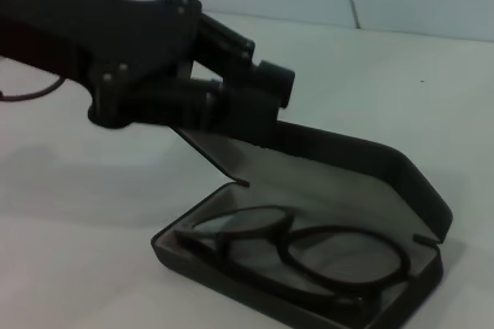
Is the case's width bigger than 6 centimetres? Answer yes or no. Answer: Yes
